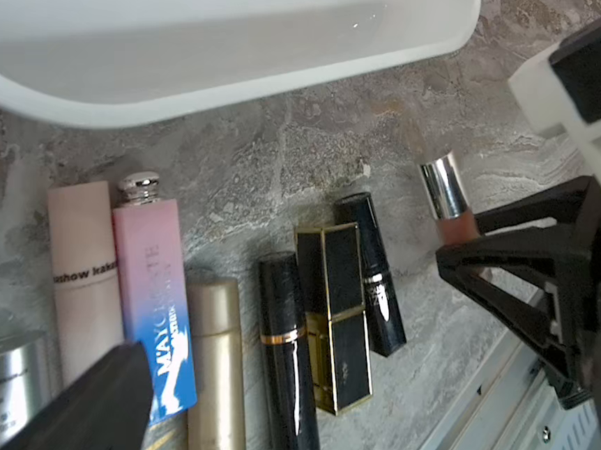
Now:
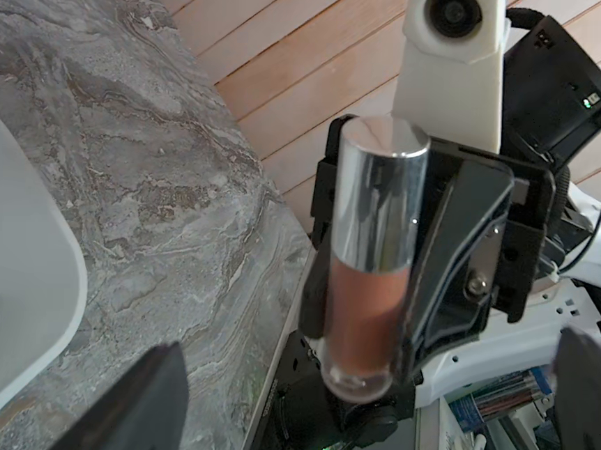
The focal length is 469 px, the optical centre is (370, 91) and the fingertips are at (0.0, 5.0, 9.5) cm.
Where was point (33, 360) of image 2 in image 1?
[406, 47]
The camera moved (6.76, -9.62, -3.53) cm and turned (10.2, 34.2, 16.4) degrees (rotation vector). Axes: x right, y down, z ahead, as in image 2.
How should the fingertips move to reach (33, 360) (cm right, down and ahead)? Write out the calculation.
In image 1: (406, 47)
Lens distortion: small, but non-square pixels can throw off triangulation
Depth: about 23.6 cm
Right of the camera: about -17.0 cm
Down from the camera: about 12.7 cm
Offset = (right, down, depth) - fingertips = (-17.0, 12.7, 23.6) - (0.0, 5.0, 9.5) = (-17.0, 7.7, 14.1) cm
If I closed now, would that point be between the fingertips? no
